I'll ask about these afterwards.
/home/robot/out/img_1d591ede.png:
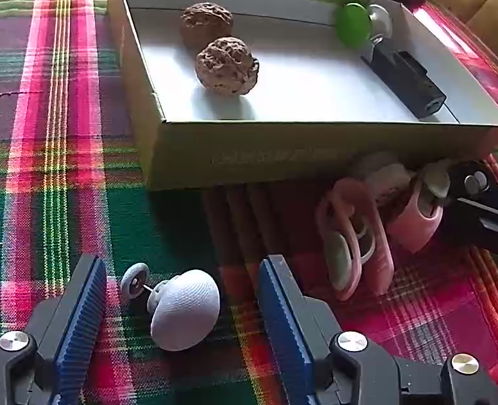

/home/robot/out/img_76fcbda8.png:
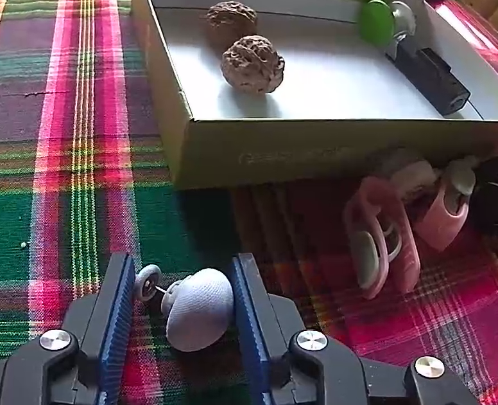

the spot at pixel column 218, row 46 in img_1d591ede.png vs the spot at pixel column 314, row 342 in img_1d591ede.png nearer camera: spot at pixel column 314, row 342 in img_1d591ede.png
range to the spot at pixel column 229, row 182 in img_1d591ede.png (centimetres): 15.4
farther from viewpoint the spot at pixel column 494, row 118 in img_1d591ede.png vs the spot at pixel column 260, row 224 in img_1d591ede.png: spot at pixel column 494, row 118 in img_1d591ede.png
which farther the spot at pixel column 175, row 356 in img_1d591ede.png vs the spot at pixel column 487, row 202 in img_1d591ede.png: spot at pixel column 487, row 202 in img_1d591ede.png
